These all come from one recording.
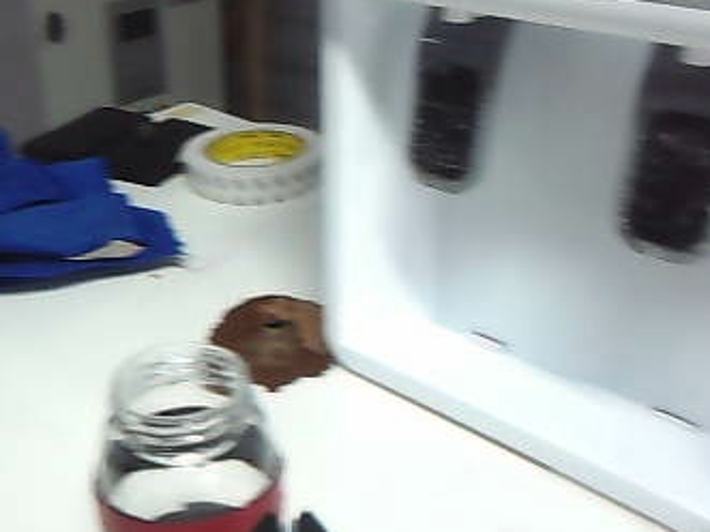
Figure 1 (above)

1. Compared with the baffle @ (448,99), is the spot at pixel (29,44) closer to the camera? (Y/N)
N
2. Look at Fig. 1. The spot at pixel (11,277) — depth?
That's 59.0 cm.
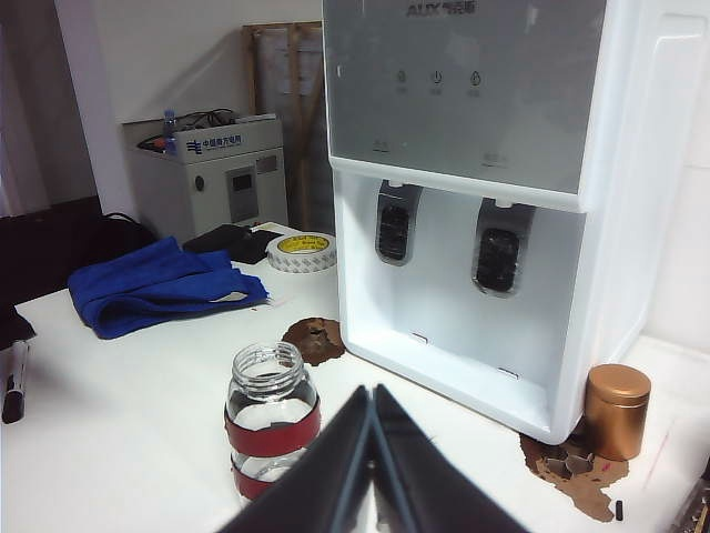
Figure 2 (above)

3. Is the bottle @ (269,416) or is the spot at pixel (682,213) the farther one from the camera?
Probably the spot at pixel (682,213).
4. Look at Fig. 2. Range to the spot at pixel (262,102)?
220.0 cm from the camera.
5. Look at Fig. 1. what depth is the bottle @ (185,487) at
28.9 cm, roughly.
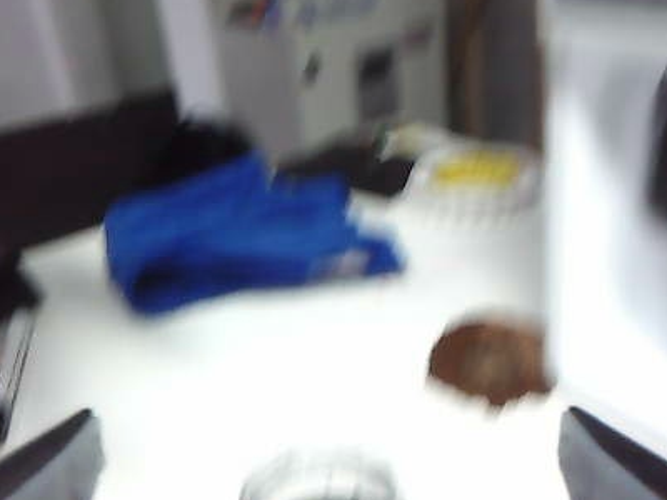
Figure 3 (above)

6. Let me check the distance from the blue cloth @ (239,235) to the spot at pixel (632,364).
Roughly 28.7 cm in a straight line.
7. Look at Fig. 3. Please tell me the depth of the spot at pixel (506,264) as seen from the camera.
Somewhere near 55.0 cm.
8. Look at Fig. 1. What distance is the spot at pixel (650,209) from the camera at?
36.1 cm or so.
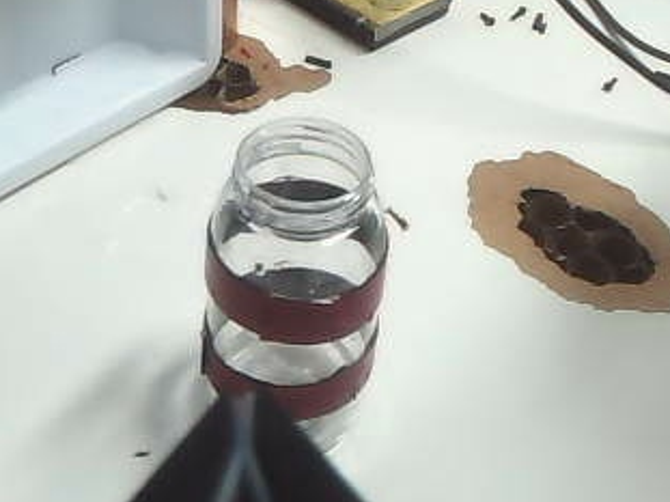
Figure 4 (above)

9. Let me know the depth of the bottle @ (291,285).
Looks like 30.4 cm.
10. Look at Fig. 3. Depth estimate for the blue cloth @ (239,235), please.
About 56.4 cm.
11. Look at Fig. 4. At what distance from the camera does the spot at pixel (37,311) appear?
That's 40.8 cm.
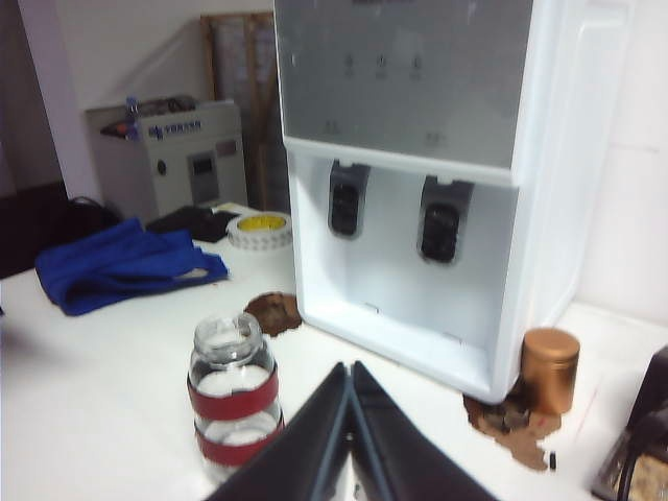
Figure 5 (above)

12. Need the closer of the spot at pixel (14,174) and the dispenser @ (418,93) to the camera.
The dispenser @ (418,93) is nearer.
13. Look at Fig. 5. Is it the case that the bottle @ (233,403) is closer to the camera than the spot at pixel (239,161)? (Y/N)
Y
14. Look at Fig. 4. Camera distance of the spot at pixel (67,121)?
47.1 cm from the camera.
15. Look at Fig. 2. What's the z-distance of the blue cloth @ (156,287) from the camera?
Around 62.5 cm.
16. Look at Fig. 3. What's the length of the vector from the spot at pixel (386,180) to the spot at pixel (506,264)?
~17.2 cm
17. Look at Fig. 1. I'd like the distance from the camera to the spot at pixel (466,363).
Around 49.0 cm.
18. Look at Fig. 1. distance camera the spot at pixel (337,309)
Maybe 49.9 cm.
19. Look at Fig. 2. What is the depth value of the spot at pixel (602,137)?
That's 30.2 cm.
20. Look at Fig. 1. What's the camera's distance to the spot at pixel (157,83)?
It's roughly 195.0 cm from the lens.
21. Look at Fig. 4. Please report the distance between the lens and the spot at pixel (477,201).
Close to 48.2 cm.
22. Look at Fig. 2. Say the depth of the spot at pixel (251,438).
Depth: 31.1 cm.
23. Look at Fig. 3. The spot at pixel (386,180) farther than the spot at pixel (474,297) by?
My estimate is 17.0 cm.
